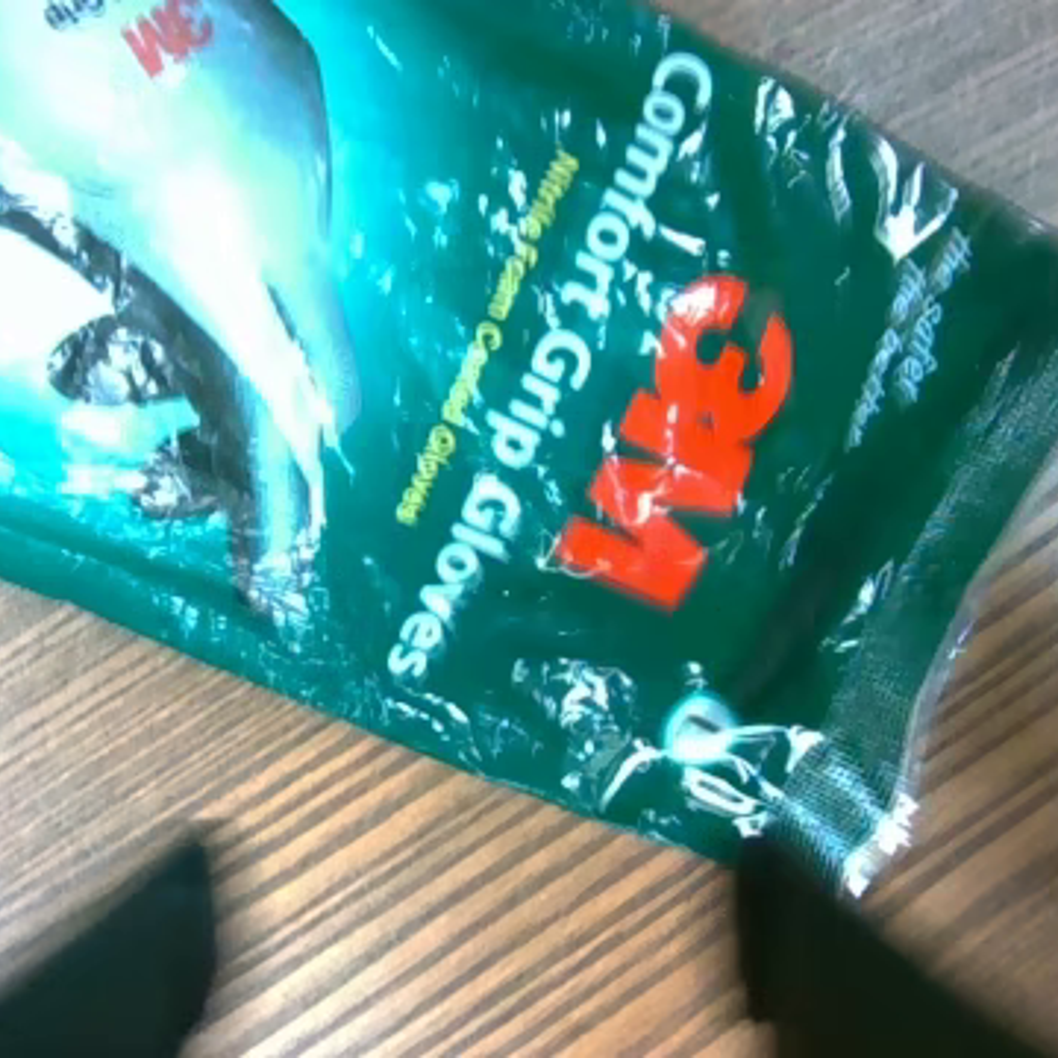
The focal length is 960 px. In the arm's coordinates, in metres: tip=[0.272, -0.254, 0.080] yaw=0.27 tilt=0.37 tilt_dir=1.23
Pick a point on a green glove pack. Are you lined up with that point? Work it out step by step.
Green glove pack: pixel (409, 336)
Going straight down, the gripper lands at: (377, 627)
Gap right in the image ≈ 0.002 m
Gap up in the image ≈ 0.055 m
Image right, in the arm's axes = (cos(yaw), sin(yaw)) = (cos(0.27), sin(0.27)) = (0.964, 0.267)
Image up, in the arm's axes = (-sin(yaw), cos(yaw)) = (-0.267, 0.964)
Move = gap right × image right + gap up × image up = 0.002 × (0.964, 0.267) + 0.055 × (-0.267, 0.964) = (-0.013, 0.054) m
New position = tip + move = (0.272, -0.254) + (-0.013, 0.054) = (0.259, -0.200) m
Length of the move = √((-0.013)² + 0.054²) = 0.056 m
Lined up (within 0.02 m)? 0.056 ≥ 0.02, so no
